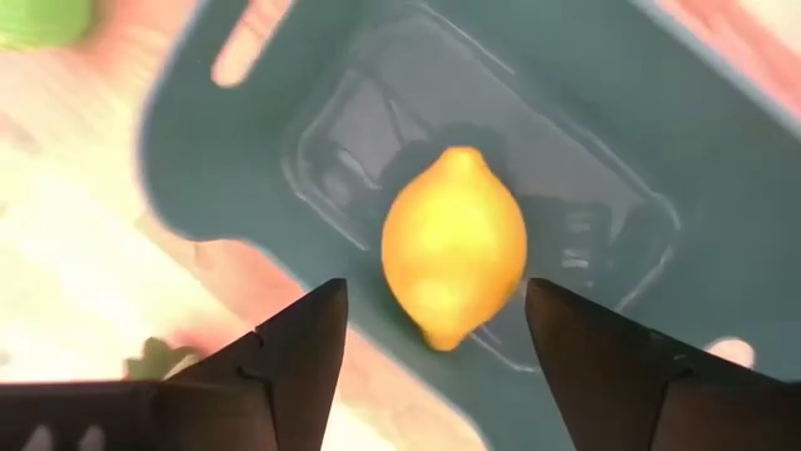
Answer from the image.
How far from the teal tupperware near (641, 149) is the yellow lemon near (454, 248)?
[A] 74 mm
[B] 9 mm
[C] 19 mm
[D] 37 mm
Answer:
A
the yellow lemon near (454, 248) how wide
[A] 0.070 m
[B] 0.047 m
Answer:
B
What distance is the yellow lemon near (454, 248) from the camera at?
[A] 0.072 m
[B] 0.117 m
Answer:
B
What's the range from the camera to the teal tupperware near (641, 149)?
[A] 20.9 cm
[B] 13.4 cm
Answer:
B
